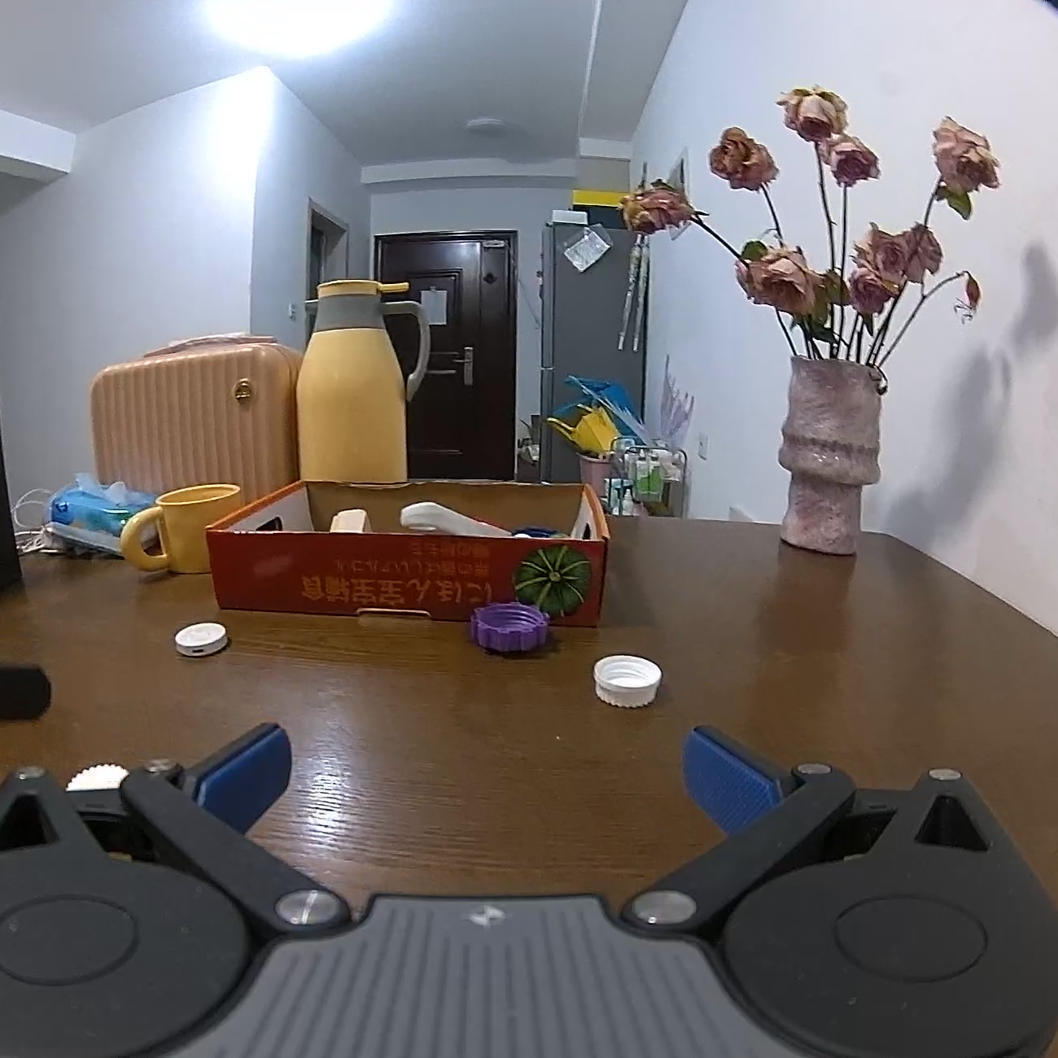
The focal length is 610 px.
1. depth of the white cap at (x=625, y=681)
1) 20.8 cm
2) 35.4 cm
2
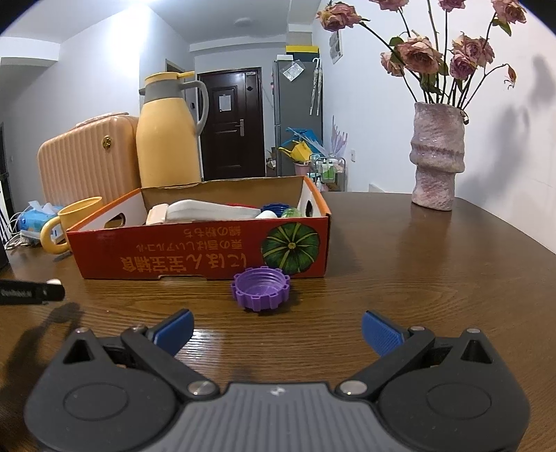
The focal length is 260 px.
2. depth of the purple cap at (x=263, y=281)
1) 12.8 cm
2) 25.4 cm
2
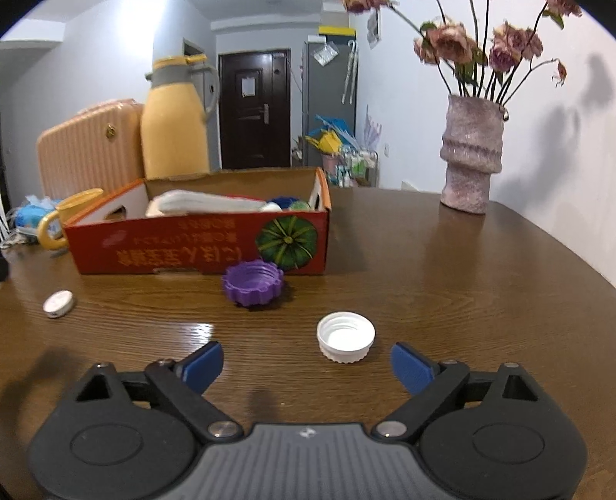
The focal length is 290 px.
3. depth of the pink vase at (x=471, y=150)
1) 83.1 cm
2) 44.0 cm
2
